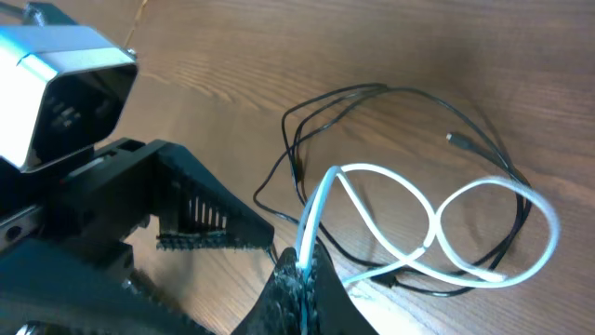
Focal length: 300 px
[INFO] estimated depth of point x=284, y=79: 51 cm
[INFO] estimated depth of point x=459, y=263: 32 cm
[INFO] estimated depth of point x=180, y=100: 65 cm
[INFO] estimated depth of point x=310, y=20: 51 cm
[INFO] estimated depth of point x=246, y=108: 54 cm
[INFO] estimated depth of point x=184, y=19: 72 cm
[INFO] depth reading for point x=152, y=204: 18 cm
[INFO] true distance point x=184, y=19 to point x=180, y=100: 22 cm
